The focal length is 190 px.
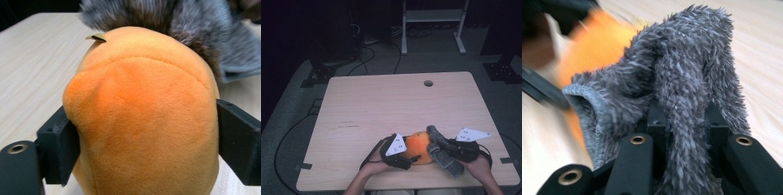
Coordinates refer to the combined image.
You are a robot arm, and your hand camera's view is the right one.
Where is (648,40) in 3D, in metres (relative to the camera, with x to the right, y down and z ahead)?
(-0.002, -0.026, 0.086)

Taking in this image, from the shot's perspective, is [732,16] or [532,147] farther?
[732,16]

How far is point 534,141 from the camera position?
0.212 meters

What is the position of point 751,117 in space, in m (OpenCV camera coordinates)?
(0.114, 0.023, 0.211)

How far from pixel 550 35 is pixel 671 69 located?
0.178m

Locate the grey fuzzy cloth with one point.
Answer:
(685,61)

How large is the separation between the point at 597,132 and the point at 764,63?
0.276 m

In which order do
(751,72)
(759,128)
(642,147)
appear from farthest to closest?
(751,72), (759,128), (642,147)

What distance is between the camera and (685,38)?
83 mm

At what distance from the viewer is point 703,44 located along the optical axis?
0.085 m

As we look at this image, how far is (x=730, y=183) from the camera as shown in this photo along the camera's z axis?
0.064 m

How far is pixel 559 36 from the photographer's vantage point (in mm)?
376

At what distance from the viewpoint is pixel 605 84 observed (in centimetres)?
9.1

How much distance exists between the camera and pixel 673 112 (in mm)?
77

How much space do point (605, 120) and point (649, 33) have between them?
0.045 m

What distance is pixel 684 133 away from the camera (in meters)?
0.073

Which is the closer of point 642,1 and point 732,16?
point 732,16

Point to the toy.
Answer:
(597,40)

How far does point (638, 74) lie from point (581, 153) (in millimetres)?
143
